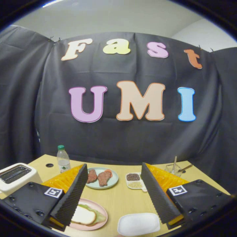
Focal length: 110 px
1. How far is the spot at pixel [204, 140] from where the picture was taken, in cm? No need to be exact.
71
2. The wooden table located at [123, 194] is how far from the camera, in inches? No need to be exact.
14
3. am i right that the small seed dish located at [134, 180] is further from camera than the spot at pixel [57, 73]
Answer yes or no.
no
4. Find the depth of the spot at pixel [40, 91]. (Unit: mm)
714
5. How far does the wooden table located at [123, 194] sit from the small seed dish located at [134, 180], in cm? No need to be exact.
12
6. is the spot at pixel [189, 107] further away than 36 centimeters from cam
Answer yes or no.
yes
